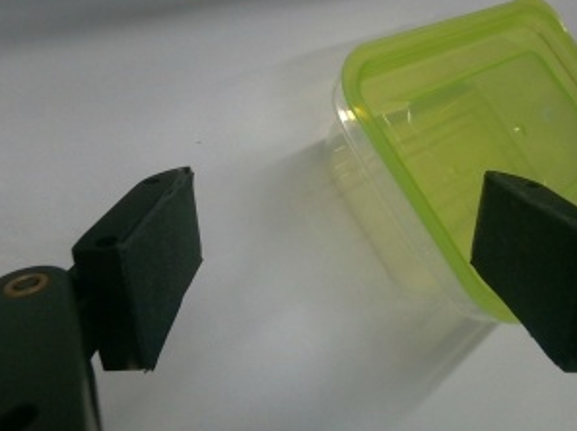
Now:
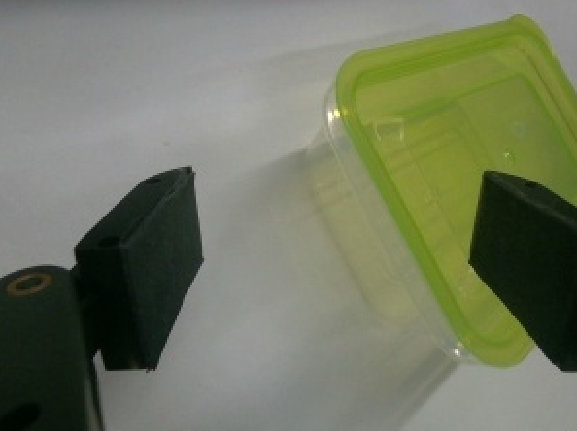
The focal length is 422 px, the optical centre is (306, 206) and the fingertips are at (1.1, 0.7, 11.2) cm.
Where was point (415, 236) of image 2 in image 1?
[431, 218]
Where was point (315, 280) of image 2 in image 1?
[339, 258]
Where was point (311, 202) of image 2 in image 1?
[333, 188]
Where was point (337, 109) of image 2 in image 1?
[344, 100]
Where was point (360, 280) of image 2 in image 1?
[383, 257]
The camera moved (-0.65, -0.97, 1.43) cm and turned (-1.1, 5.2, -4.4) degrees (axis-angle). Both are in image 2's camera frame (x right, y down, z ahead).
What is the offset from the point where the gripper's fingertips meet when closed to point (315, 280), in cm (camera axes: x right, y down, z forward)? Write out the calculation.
In image 1: (339, 258)
Lens distortion: small
Without the rotation = (339, 258) rotated by (1.1, -5.2, 4.4) degrees = (297, 251)
Shift in y = 251 - 280 = -29 px
Pixels from centre = 251 - 206 = 45 px
Depth = (focal length * move down - pixels from centre * move ahead) / shift = (422 * (-0.97) - 45 * 1.43) / (-29) = (-409.34 - 64.35) / (-29) = -473.69 / (-29) = 16.3 cm
Right of the camera = (x - centre x) * depth / focal length = (315 - 306) * 16.3 / 422 = 0.3 cm
Down from the camera = (y - centre y) * depth / focal length = (280 - 206) * 16.3 / 422 = 2.9 cm
Offset = (right, down, depth) - fingertips = (0.3, 2.9, 16.3) - (1.1, 0.7, 11.2) = (-0.8, 2.2, 5.1) cm
Between the fingers? no
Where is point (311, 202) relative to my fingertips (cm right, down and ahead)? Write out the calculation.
In image 1: (333, 188)
Lens distortion: small
Without the rotation = (333, 188) rotated by (1.1, -5.2, 4.4) degrees = (296, 181)
Shift in y = 181 - 202 = -21 px
Pixels from centre = 181 - 206 = -25 px
Depth = (focal length * move down - pixels from centre * move ahead) / shift = (422 * (-0.97) - (-25) * 1.43) / (-21) = (-409.34 - (-35.75)) / (-21) = -373.59 / (-21) = 17.8 cm
Right of the camera = (x - centre x) * depth / focal length = (311 - 306) * 17.8 / 422 = 0.2 cm
Down from the camera = (y - centre y) * depth / focal length = (202 - 206) * 17.8 / 422 = -0.2 cm
Offset = (right, down, depth) - fingertips = (0.2, -0.2, 17.8) - (1.1, 0.7, 11.2) = (-0.9, -0.9, 6.6) cm
Between the fingers? no
